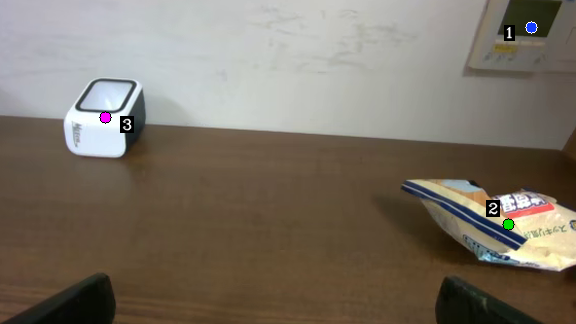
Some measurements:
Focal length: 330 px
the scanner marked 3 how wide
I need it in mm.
121
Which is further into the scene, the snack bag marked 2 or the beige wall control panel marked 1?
beige wall control panel
